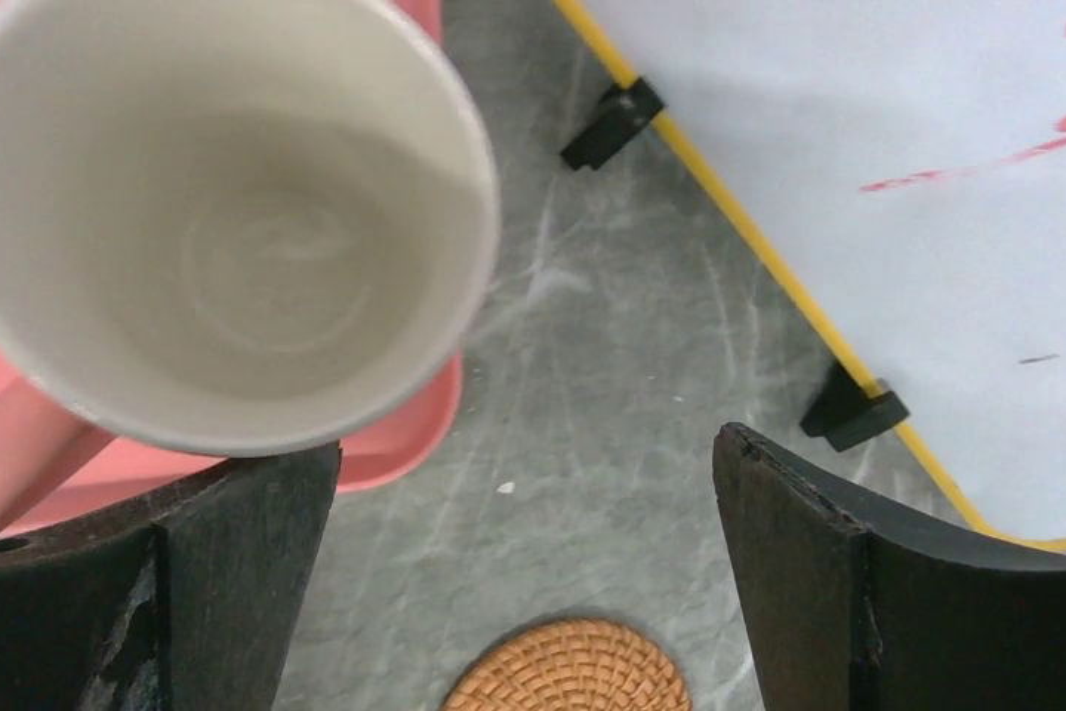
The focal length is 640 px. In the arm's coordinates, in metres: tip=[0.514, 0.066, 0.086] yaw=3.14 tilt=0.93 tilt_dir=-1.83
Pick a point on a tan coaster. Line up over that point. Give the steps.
Tan coaster: at (579, 665)
Going straight down, the gripper lands at: (464, 411)
Offset right in the picture ≈ 0.042 m
Offset up in the picture ≈ -0.093 m
Picture right, in the arm's axes = (cos(yaw), sin(yaw)) = (cos(3.14), sin(3.14)) = (-1.000, 0.002)
Picture up, in the arm's axes = (-sin(yaw), cos(yaw)) = (-0.002, -1.000)
Move = offset right × picture right + offset up × picture up = 0.042 × (-1.000, 0.002) + (-0.093) × (-0.002, -1.000) = (-0.042, 0.093) m
New position = tip + move = (0.514, 0.066) + (-0.042, 0.093) = (0.472, 0.159) m
Distance to move = √((-0.042)² + 0.093²) = 0.102 m
Already lined up (within 0.02 m)? 0.102 ≥ 0.02, so no
